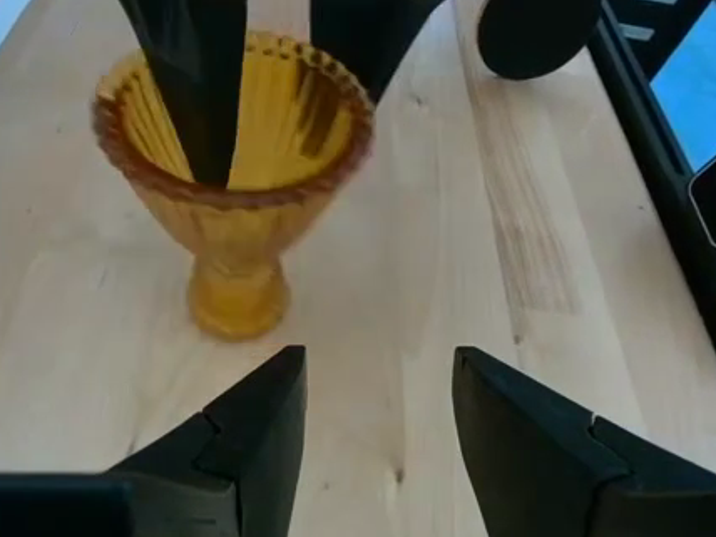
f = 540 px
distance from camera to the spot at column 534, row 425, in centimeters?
~7.3 centimeters
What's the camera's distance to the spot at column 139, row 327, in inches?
~7.5 inches
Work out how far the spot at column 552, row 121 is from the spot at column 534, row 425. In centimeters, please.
~28.0 centimeters
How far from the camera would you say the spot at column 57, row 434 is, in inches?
~6.5 inches
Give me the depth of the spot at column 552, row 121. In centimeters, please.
~31.7 centimeters
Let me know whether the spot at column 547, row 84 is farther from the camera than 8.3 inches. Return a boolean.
true
